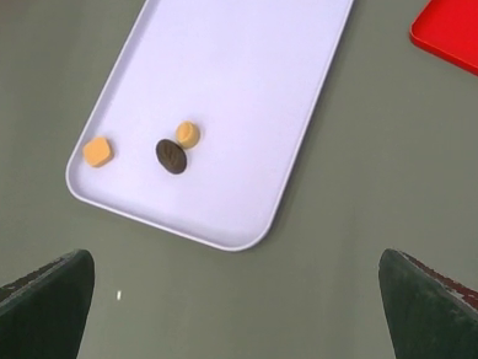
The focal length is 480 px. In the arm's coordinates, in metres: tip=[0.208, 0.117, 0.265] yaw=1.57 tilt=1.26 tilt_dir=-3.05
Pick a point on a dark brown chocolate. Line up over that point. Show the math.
Dark brown chocolate: pixel (171, 155)
Where the gripper would land: (322, 333)
Offset right in the image: about -0.129 m
Offset up in the image: about 0.161 m
Image right, in the arm's axes = (cos(yaw), sin(yaw)) = (cos(1.57), sin(1.57)) = (0.001, 1.000)
Image up, in the arm's axes = (-sin(yaw), cos(yaw)) = (-1.000, 0.001)
Move = offset right * image right + offset up * image up = -0.129 * (0.001, 1.000) + 0.161 * (-1.000, 0.001) = (-0.161, -0.129) m
Goal = tip + move = (0.208, 0.117) + (-0.161, -0.129) = (0.047, -0.012) m
Length of the move = sqrt((-0.161)^2 + (-0.129)^2) = 0.206 m
Already lined up (within 0.02 m)? 0.206 >= 0.02, so no
